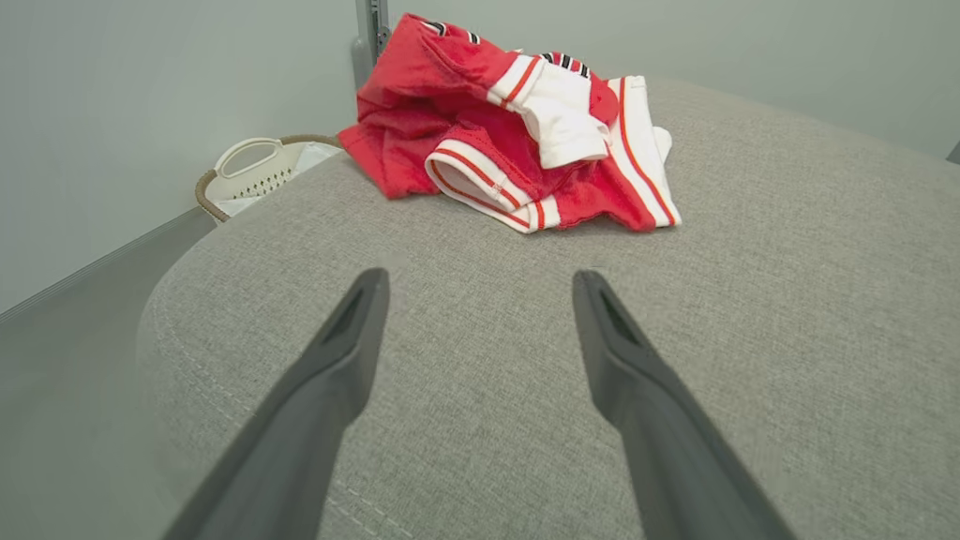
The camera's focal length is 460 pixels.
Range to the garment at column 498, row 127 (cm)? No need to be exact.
26 cm
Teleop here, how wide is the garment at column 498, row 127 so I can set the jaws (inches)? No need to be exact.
4 in
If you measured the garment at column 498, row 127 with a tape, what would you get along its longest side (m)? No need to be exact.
0.19 m
